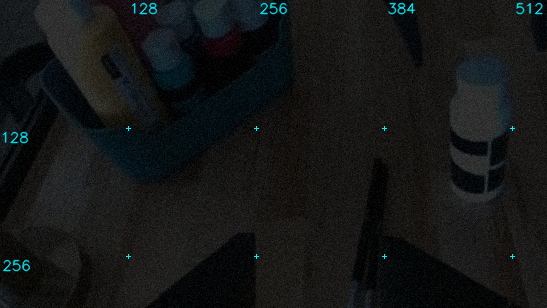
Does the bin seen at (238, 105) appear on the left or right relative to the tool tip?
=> From what I can see, left.
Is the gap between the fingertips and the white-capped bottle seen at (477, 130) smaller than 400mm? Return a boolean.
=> True
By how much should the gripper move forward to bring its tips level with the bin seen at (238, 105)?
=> Close to 324mm.
